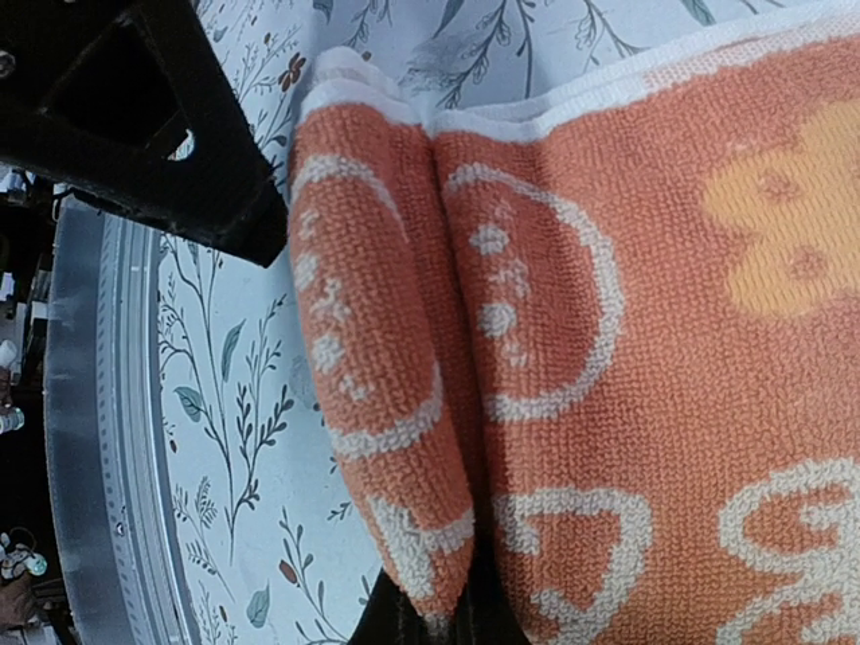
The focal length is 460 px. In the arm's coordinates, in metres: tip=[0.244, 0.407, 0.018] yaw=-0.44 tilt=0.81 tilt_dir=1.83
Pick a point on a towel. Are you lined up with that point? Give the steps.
Towel: at (581, 294)
Spot straight below the gripper: (441, 551)
Error right in the image ≈ 0.034 m
Error up in the image ≈ 0.055 m
Image right, in the arm's axes = (cos(yaw), sin(yaw)) = (cos(-0.44), sin(-0.44)) = (0.905, -0.426)
Image up, in the arm's axes = (-sin(yaw), cos(yaw)) = (0.426, 0.905)
Move = error right · image right + error up · image up = 0.034 · (0.905, -0.426) + 0.055 · (0.426, 0.905) = (0.054, 0.035) m
Target = tip + move = (0.244, 0.407) + (0.054, 0.035) = (0.298, 0.442) m
Length of the move = √(0.054² + 0.035²) = 0.064 m
Lined up (within 0.02 m)? 0.064 ≥ 0.02, so no
